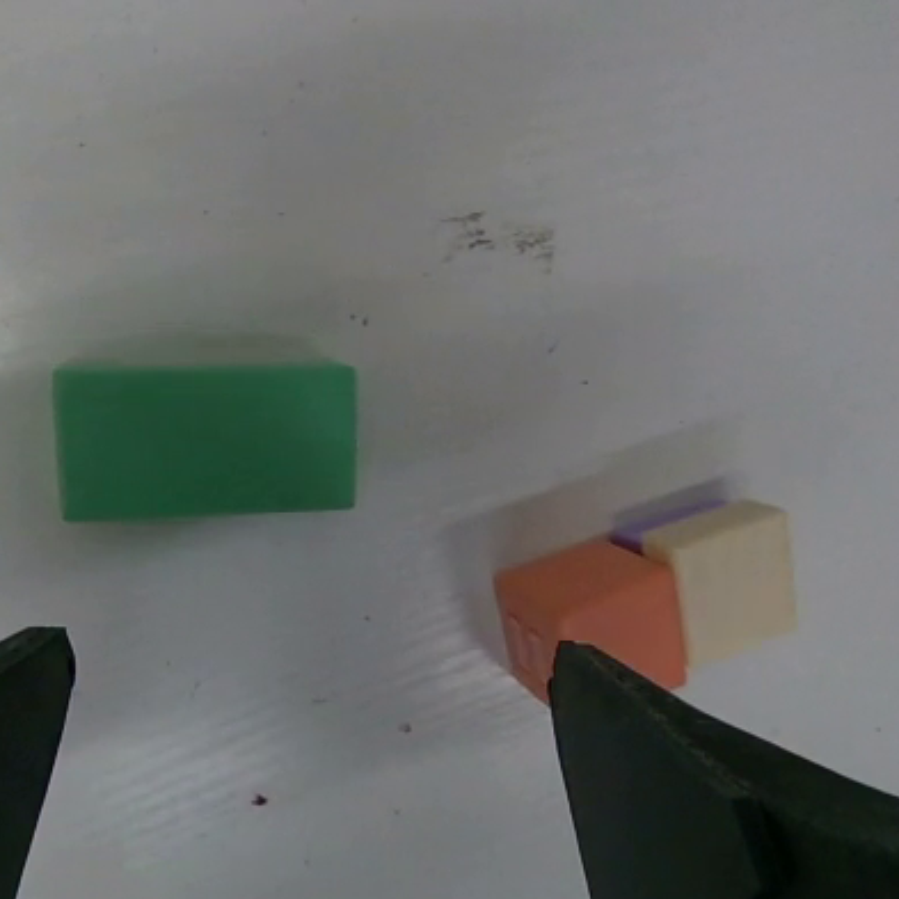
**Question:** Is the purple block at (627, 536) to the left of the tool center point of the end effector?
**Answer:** no

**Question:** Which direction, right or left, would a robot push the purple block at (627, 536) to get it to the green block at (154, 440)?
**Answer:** left

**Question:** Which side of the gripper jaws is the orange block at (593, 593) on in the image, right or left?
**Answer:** right

